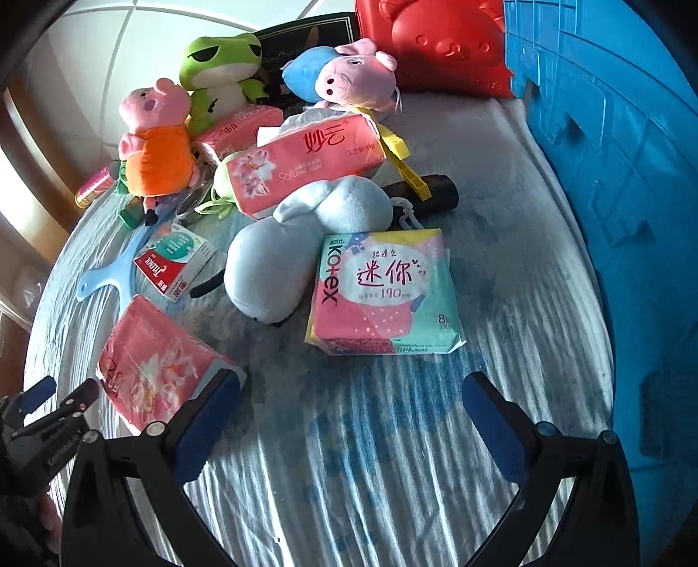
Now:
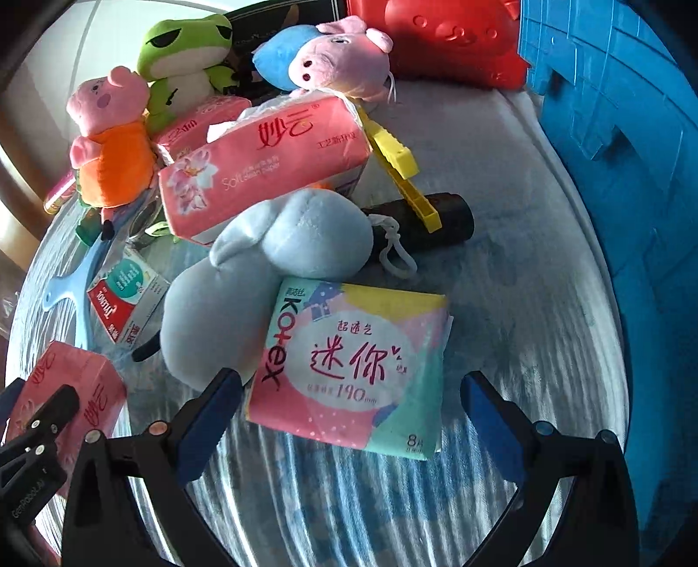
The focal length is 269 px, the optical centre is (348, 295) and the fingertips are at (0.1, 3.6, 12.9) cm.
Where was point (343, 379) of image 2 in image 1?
[383, 286]
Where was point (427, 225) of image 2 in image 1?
[420, 195]
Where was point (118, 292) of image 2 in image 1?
[167, 256]
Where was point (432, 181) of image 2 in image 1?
[430, 171]
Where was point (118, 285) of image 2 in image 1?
[168, 250]
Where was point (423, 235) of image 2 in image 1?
[421, 207]
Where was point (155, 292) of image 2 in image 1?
[203, 254]
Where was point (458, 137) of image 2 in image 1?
[454, 138]
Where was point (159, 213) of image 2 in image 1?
[205, 197]
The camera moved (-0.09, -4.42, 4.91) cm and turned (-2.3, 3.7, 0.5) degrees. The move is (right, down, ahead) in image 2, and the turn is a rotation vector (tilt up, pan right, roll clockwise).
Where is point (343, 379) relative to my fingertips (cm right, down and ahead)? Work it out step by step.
Same point in image 1: (383, 286)
Lens distortion: small
Corrected for the turn = (383, 286) rotated by (2.3, -3.7, -0.5) degrees = (365, 275)
Disparity in y = 275 − 379 = -104 px
Pixels from centre = 275 − 295 = -20 px
Depth = (focal length × move down − pixels from centre × move ahead) ÷ disparity = (269 × (-4.42) − (-20) × 4.91) ÷ (-104) = (-1188.98 − (-98.2)) ÷ (-104) = -1090.78 ÷ (-104) = 10.5 cm
Right of the camera = (x − centre x) × depth ÷ focal length = (343 − 348) × 10.5 ÷ 269 = -0.2 cm
Down from the camera = (y − centre y) × depth ÷ focal length = (379 − 295) × 10.5 ÷ 269 = 3.3 cm
Offset = (right, down, depth) − fingertips = (-0.2, 3.3, 10.5) − (0.1, 3.6, 12.9) = (-0.3, -0.3, -2.4) cm
Is that point where the fingertips would close? yes
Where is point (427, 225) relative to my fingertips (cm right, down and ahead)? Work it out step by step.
Same point in image 1: (420, 195)
Lens distortion: too large to triangulate
Depth ≈ 13.7 cm
Right of the camera ≈ 4.2 cm
Down from the camera ≈ -3.8 cm
Offset = (right, down, depth) − fingertips = (4.2, -3.8, 13.7) − (0.1, 3.6, 12.9) = (4.1, -7.4, 0.8) cm
Is that point where the fingertips would close? no
